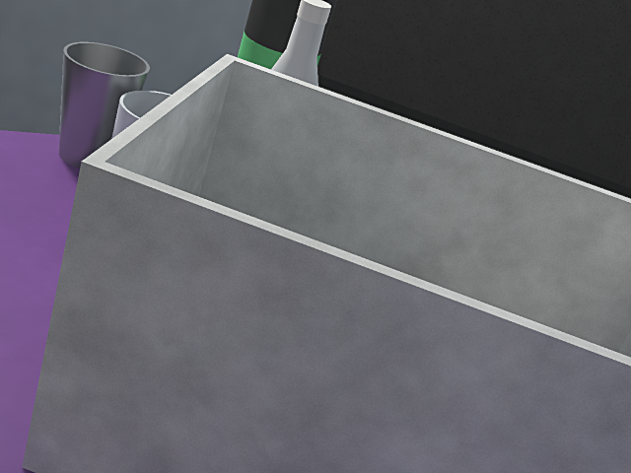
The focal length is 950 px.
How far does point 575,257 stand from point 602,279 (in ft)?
0.09

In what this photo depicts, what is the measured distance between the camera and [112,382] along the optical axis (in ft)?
1.84

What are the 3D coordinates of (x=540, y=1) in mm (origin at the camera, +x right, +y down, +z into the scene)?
(912, -952, 3840)

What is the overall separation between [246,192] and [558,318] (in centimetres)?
27.0

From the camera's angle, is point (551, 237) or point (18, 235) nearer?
point (551, 237)

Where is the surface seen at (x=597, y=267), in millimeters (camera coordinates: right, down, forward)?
(218, 24, 733)

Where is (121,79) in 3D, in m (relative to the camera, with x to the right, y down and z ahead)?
(-0.191, -0.155, 0.935)

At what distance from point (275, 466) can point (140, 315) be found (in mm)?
120

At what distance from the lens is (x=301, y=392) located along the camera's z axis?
535mm

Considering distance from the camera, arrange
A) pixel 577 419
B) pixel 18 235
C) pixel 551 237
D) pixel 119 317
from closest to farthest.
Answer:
pixel 577 419, pixel 119 317, pixel 551 237, pixel 18 235

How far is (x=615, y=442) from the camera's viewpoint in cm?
50.4

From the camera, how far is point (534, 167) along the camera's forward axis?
0.71 m

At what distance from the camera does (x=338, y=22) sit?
406.7 centimetres

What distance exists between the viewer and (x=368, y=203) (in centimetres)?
75.3

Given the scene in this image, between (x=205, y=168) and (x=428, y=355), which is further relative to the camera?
(x=205, y=168)

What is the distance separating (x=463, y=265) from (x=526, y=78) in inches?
132.93

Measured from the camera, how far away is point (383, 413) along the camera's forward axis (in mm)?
528

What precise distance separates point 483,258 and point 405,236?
64mm

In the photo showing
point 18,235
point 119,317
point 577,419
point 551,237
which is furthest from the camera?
point 18,235

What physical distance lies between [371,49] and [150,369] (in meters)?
3.65

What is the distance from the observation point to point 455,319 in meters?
0.50

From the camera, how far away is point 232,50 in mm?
1451

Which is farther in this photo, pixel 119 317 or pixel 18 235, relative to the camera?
pixel 18 235
